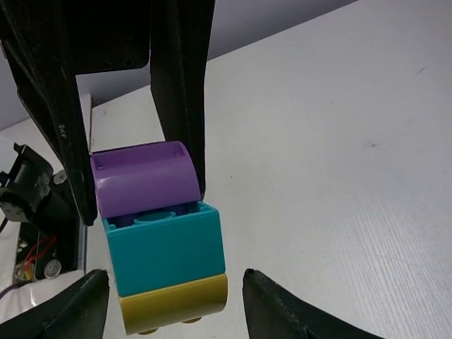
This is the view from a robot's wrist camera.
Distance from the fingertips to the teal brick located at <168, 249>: 4.8 cm.
